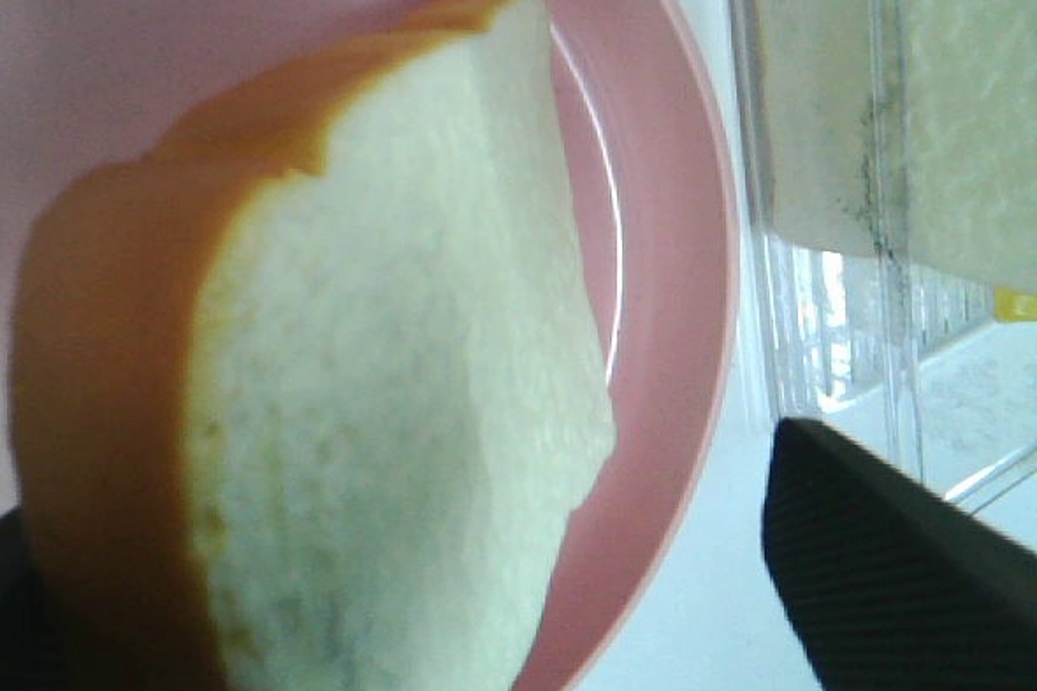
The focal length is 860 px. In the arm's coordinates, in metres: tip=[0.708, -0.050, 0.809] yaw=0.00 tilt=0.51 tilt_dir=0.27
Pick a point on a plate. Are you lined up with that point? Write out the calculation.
Plate: pixel (85, 6)
Spot straight below the gripper: (305, 338)
Offset right in the picture: about -0.037 m
Offset up in the picture: about 0.064 m
Picture right, in the arm's axes = (cos(yaw), sin(yaw)) = (cos(0.00), sin(0.00)) = (1.000, 0.000)
Picture up, in the arm's axes = (-sin(yaw), cos(yaw)) = (0.000, 1.000)
Move = offset right * picture right + offset up * picture up = -0.037 * (1.000, 0.000) + 0.064 * (0.000, 1.000) = (-0.037, 0.064) m
Target = tip + move = (0.708, -0.050) + (-0.037, 0.064) = (0.671, 0.014) m
Length of the move = sqrt((-0.037)^2 + 0.064^2) = 0.074 m
Lined up (within 0.02 m)? 0.074 >= 0.02, so no
